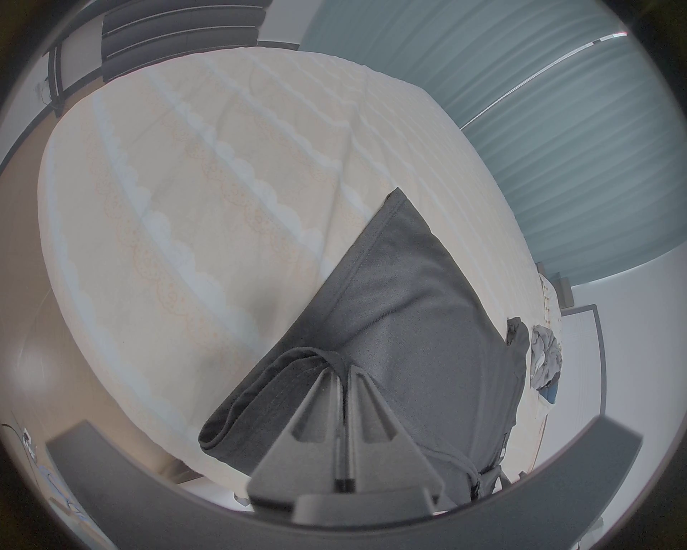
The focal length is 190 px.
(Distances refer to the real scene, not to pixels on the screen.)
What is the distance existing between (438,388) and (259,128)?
0.326 meters

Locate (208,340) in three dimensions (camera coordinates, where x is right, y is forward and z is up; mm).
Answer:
(-81, 93, -39)

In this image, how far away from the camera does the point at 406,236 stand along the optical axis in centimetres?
19.5

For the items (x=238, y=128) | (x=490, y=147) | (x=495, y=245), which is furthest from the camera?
(x=490, y=147)

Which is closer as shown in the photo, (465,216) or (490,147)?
(465,216)

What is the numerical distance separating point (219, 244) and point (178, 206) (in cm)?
4.3

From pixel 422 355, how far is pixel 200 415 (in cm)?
18.8

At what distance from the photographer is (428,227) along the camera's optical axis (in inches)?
8.57

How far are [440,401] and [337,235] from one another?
207 mm

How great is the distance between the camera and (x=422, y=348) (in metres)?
0.167

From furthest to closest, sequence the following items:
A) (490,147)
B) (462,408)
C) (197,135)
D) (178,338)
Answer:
(490,147), (462,408), (197,135), (178,338)

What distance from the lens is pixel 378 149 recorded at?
8.95 inches

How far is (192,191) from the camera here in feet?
0.342

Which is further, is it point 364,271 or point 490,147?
point 490,147

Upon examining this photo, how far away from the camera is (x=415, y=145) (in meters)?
0.301

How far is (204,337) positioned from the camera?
9.3 cm

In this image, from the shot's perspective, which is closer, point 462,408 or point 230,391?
point 230,391

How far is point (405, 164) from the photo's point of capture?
0.825 feet

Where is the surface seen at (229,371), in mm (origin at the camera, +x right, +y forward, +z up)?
(-69, 96, -59)

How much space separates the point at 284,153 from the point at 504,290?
1.693ft

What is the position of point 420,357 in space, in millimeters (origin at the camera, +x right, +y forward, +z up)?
(76, 164, -80)

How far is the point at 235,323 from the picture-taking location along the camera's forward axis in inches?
4.10

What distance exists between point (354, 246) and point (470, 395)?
9.97 inches
